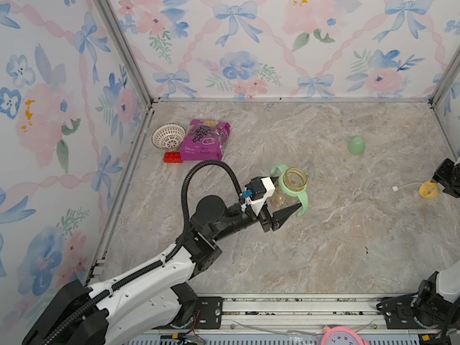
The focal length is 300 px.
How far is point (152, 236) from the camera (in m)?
0.888
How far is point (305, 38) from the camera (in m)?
1.062
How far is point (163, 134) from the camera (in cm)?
108.1
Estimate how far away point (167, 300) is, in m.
0.619
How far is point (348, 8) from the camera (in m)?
0.981
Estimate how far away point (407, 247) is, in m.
0.869
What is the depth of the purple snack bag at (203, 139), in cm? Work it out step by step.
Physical size ≈ 15.0 cm
Endpoints: (181, 139), (225, 139)
Apparent size = 225 - 181 = 44 px
Distance from the camera = focal length × physical size / apparent size = 300 × 15.0 / 44 = 102.3 cm
